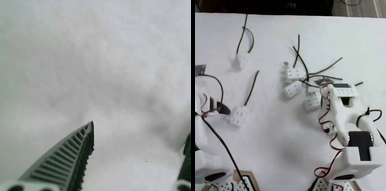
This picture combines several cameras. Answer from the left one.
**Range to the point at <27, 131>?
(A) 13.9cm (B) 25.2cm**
A

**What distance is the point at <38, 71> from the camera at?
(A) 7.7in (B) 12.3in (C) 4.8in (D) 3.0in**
C

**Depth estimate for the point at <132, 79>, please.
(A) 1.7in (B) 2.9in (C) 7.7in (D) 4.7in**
D

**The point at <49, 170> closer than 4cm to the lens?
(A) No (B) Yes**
A

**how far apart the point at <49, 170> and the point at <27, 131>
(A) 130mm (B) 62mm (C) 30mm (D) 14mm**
B

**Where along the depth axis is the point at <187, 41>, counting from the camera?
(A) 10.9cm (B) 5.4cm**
A

